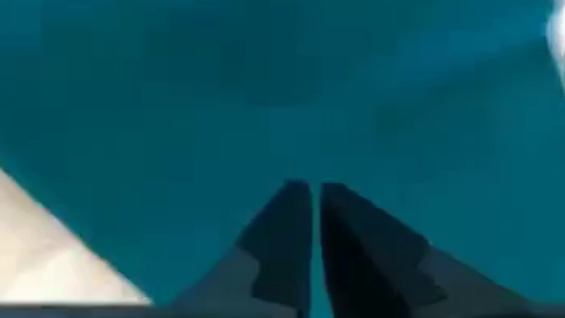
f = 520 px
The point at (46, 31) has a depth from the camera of 10.8 cm.
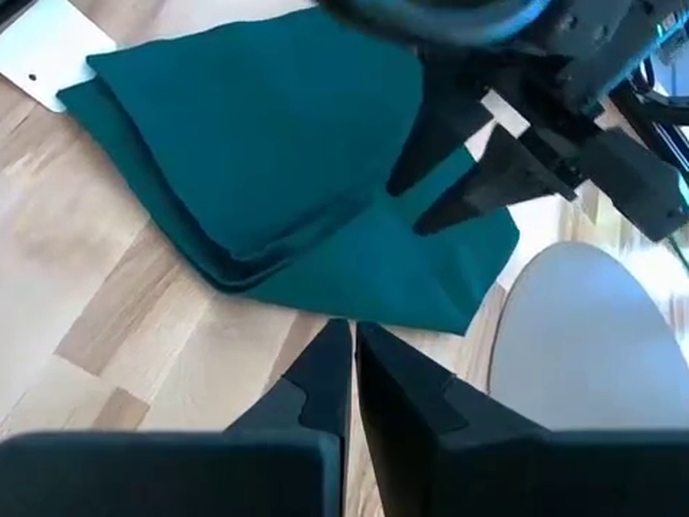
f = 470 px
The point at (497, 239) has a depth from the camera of 36.5 cm.
